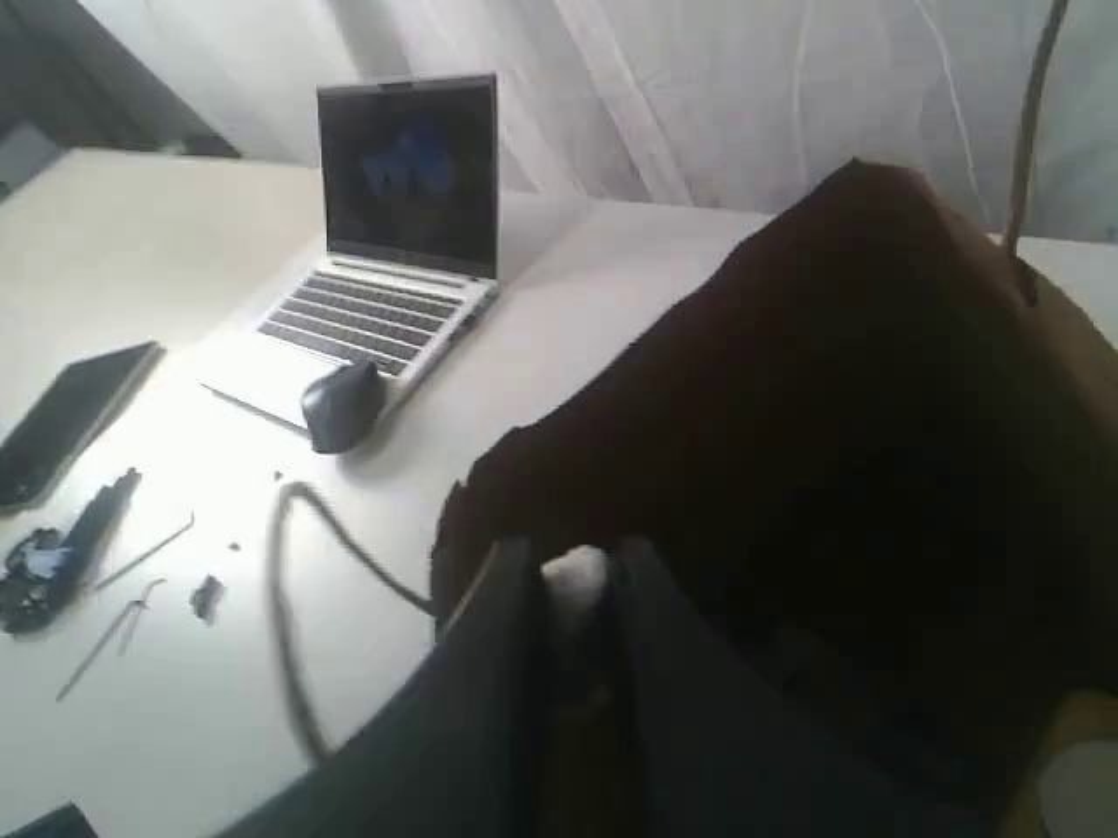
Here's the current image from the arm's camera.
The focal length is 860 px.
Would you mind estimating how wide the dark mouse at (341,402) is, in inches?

3.1 inches.

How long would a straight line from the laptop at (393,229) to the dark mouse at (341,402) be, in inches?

10.0 inches.

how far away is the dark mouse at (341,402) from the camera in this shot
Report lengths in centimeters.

73.4 centimeters.

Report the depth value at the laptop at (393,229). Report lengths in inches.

36.0 inches.

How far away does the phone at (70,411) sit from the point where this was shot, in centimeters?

99.7 centimeters.

